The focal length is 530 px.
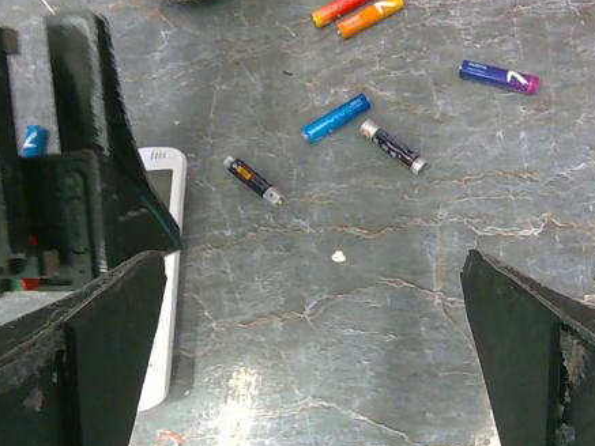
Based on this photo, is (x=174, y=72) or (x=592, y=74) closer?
(x=592, y=74)

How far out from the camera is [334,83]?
0.320 m

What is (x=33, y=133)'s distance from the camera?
13.75 inches

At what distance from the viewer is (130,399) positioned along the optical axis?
0.128 meters

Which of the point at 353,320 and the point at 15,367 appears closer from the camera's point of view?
the point at 15,367

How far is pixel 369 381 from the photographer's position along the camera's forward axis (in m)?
0.273

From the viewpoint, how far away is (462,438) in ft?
0.843

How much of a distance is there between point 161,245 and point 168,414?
0.100 meters

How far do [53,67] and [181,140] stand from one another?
139 mm

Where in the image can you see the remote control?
(162, 344)

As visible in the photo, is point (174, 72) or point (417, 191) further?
point (174, 72)

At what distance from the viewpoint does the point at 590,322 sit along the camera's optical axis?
9.3 centimetres

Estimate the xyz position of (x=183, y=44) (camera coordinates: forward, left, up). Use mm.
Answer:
(353, 76, 119)

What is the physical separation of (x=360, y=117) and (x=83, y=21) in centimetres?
16.7

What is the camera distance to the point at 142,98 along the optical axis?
34.9cm

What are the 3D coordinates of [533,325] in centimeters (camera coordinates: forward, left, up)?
(10.3, -4.6, -2.0)

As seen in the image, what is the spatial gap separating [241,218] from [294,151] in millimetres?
50

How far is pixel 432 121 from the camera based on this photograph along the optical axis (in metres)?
0.300
